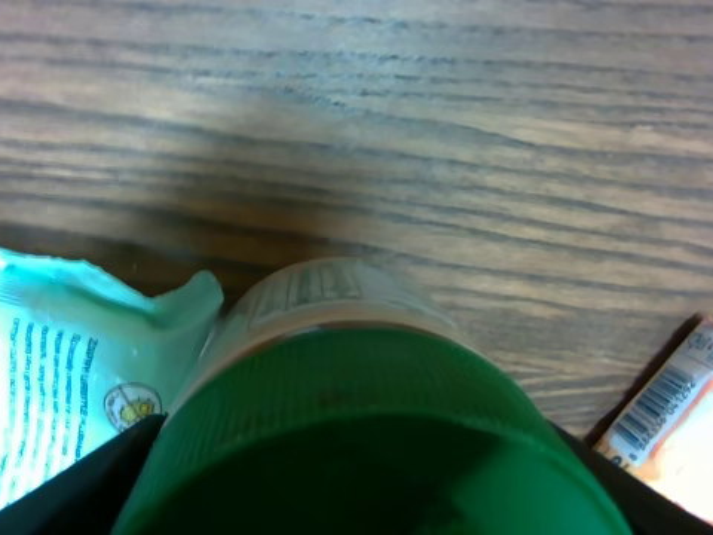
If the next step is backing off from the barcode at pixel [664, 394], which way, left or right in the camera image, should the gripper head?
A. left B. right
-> A
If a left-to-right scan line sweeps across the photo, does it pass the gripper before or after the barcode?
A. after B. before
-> B
